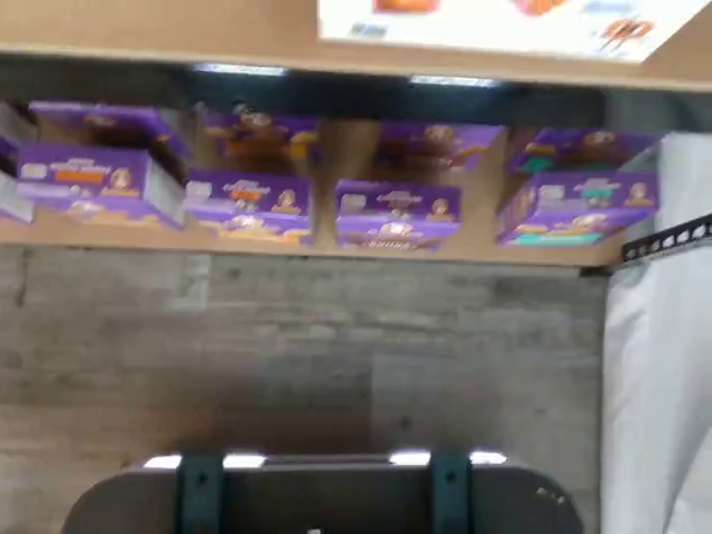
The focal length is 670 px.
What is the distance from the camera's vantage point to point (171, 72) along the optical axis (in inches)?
12.34

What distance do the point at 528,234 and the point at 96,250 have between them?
2.048 feet

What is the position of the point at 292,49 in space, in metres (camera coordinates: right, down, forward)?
(-0.032, -0.099, 0.291)

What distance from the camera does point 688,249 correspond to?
78.4cm

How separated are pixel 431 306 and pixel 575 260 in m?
0.218

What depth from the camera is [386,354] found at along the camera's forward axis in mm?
1001

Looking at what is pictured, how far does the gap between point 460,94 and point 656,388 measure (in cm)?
77.3

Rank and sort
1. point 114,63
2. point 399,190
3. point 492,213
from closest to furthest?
point 114,63 → point 399,190 → point 492,213

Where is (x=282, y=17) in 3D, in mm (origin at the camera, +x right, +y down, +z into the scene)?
(-36, -113, 292)

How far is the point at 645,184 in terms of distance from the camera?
2.476 feet

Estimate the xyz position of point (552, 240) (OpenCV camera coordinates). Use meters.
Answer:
(0.252, -0.051, 0.905)

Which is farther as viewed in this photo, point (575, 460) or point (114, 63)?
point (575, 460)

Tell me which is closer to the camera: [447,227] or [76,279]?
[447,227]

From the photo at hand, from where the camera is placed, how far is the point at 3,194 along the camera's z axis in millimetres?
837

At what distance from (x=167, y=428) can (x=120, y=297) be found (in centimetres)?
20.5

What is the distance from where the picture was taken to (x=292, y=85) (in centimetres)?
31.9

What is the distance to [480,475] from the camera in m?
0.665

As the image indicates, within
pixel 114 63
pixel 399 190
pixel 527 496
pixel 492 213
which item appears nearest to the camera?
pixel 114 63

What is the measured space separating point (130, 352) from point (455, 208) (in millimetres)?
540

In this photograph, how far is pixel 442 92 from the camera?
319mm

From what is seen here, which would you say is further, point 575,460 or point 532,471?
point 575,460

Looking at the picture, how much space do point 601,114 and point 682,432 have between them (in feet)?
2.591

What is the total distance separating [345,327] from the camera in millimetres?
1002
